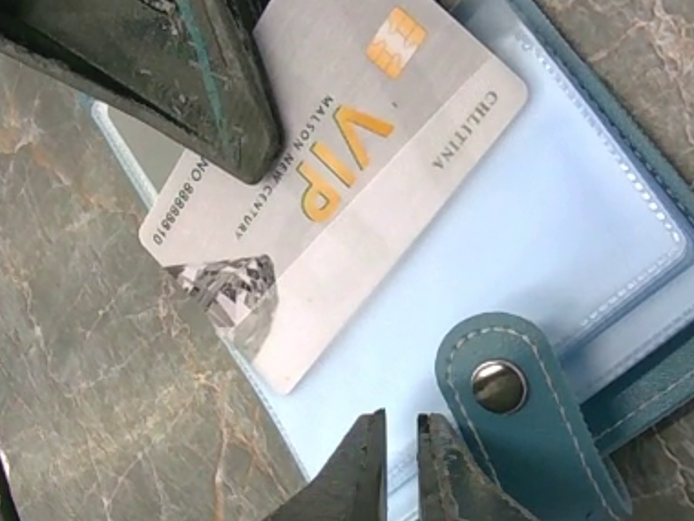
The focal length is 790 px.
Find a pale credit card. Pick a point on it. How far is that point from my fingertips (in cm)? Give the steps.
Where the fingertips would meet: at (400, 430), depth ~ 15.0 cm
Pale credit card: at (399, 99), depth ~ 15.2 cm
Ahead = object depth - fingertip depth = 15.2 - 15.0 = 0.2 cm
Right of the fingertips ~ 0.0 cm
Down from the fingertips ~ -6.3 cm
Distance = sqrt(ahead**2 + right**2 + down**2) = sqrt(0.2**2 + 0.0**2 + (-6.3)**2) = 6.3 cm
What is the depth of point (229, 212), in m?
0.173
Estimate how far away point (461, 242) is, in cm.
14.9
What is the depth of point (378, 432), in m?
0.132
